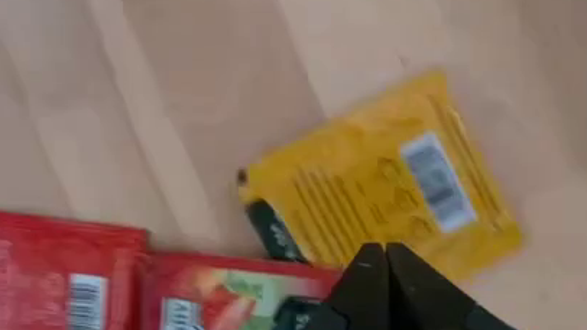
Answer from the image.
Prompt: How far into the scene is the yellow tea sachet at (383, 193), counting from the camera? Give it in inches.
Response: 5.7 in.

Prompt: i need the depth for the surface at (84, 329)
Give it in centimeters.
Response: 16.2 cm.

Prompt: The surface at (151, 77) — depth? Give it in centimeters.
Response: 16.1 cm.

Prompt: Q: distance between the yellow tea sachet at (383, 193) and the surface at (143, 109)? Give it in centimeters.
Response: 8.4 cm.

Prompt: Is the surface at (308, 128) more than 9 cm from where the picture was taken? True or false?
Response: True.

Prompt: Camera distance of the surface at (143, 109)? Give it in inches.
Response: 6.4 in.

